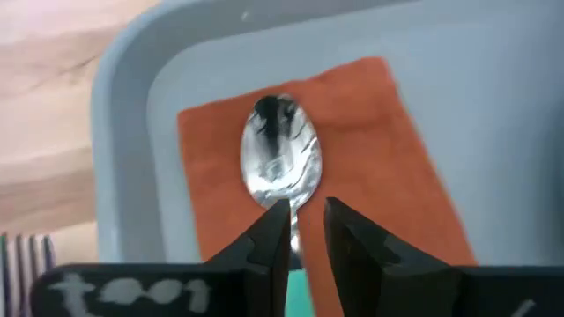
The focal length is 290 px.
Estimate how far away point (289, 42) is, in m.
0.186
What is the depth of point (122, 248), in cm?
13.6
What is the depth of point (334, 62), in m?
0.182
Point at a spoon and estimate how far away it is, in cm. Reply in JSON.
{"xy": [280, 158], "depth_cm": 14.6}
